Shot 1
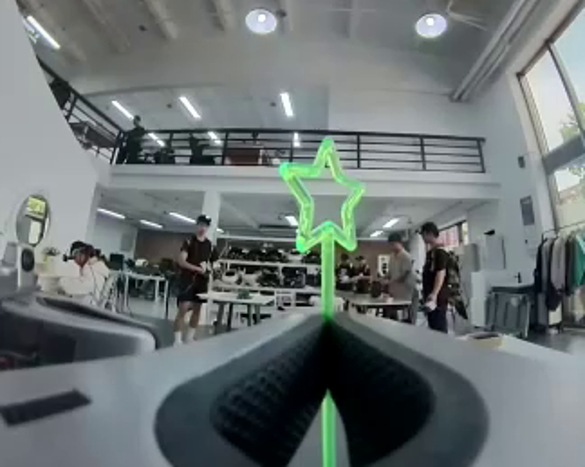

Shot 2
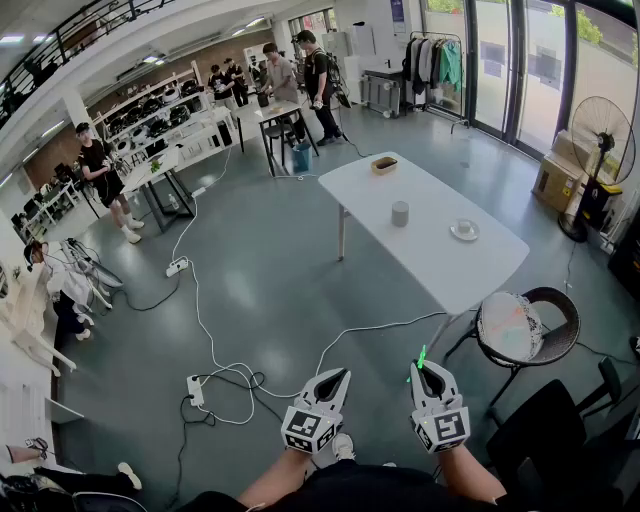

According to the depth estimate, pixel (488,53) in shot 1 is 357 cm from the camera.
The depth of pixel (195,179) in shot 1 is 523 cm.
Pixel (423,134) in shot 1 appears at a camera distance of 499 cm.
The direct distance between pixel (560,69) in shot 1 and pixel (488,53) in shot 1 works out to 146 cm.
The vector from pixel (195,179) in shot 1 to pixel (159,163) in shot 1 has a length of 148 cm.
